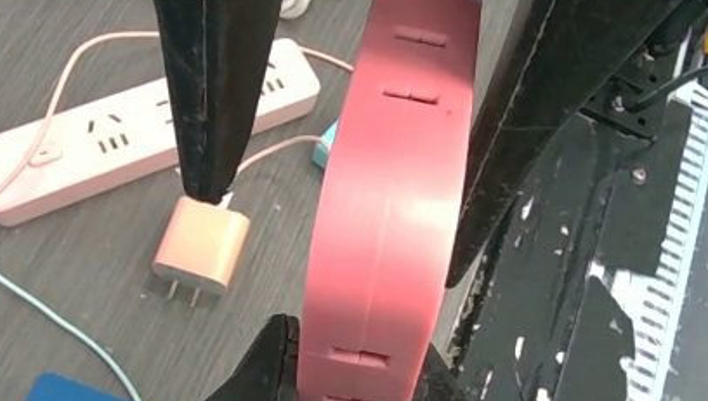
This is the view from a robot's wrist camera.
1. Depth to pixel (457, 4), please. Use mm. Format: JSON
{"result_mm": 116}
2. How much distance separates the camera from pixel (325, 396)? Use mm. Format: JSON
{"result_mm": 106}
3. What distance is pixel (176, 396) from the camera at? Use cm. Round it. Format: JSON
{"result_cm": 40}
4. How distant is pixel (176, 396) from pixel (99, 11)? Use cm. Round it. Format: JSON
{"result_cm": 25}
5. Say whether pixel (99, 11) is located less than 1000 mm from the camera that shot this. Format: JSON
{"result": true}
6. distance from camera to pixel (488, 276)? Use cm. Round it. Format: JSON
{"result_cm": 47}
